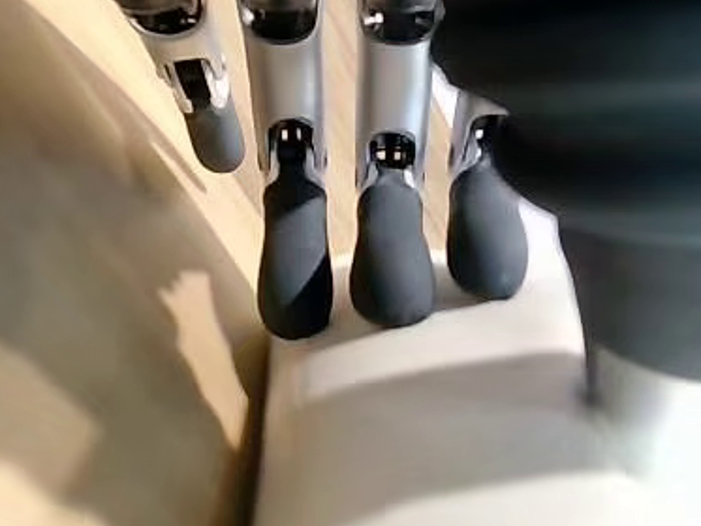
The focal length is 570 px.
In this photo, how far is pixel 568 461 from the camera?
0.240ft

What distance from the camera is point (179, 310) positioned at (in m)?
0.089

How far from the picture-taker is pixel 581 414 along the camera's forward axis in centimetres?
7.7

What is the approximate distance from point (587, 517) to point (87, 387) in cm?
5.8

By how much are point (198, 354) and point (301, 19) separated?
0.060 meters

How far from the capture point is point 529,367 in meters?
0.084

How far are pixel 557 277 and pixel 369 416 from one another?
0.146 ft

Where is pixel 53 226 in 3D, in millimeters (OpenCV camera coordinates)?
(-34, -4, 65)

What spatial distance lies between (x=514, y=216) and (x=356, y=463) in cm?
6.0

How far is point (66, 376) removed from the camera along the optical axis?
0.058 metres

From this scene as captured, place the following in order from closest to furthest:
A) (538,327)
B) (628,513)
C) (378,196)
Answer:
(628,513), (538,327), (378,196)

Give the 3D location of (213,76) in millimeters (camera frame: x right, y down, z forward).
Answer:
(-27, -37, 109)

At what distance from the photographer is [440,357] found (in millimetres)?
91

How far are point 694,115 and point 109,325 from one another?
6.6 centimetres

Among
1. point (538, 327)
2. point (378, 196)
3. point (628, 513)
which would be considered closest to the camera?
point (628, 513)

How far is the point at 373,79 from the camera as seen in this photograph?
112 millimetres

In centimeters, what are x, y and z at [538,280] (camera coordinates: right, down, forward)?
(3.4, 0.3, 10.4)

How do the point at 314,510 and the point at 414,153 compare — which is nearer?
the point at 314,510

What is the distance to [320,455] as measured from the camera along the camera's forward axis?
0.267 feet

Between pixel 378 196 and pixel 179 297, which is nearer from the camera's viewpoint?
pixel 179 297

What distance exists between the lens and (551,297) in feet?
0.319

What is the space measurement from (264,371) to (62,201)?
6.0 cm
